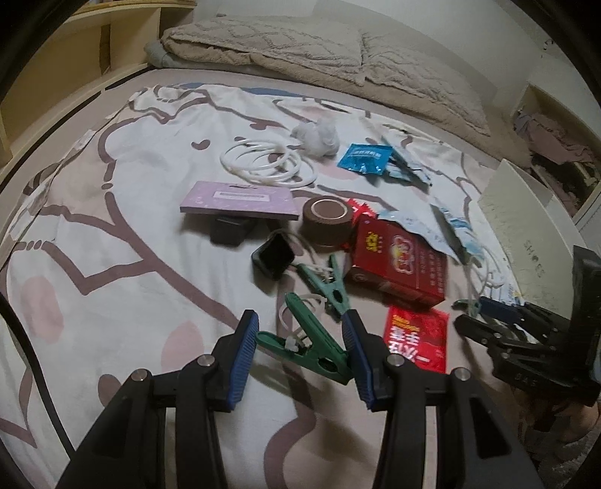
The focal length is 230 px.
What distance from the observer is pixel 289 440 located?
0.097 metres

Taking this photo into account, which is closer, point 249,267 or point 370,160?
point 249,267

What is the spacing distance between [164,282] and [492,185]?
0.517 m

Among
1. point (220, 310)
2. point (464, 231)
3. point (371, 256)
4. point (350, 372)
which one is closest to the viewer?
point (350, 372)

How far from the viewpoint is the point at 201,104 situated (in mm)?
311

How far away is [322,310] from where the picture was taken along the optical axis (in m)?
0.158

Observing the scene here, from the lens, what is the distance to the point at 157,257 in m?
0.152

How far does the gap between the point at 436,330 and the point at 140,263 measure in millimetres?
241

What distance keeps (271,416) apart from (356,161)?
29.7 centimetres

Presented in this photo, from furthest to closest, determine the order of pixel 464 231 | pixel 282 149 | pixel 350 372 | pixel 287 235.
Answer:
pixel 282 149 → pixel 464 231 → pixel 287 235 → pixel 350 372

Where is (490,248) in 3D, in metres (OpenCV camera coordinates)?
(0.293, 0.001, 0.269)

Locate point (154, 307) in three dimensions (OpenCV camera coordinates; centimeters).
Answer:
(-9.7, 4.1, 12.7)

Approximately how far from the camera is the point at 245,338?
0.088 meters

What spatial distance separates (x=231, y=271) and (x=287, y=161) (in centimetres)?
16.8

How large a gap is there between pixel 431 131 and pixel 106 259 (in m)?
0.865

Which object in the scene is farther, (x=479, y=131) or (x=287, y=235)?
(x=479, y=131)

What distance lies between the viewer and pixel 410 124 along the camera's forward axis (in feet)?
1.960

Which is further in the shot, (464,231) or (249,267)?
(464,231)

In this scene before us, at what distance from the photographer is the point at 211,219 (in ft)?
0.605

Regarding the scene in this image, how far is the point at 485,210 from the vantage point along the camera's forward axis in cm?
34.3

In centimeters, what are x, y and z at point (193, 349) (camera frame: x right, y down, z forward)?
(-6.5, 6.2, 11.9)

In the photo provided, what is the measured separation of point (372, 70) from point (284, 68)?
314 mm

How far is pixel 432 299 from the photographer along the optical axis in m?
0.163
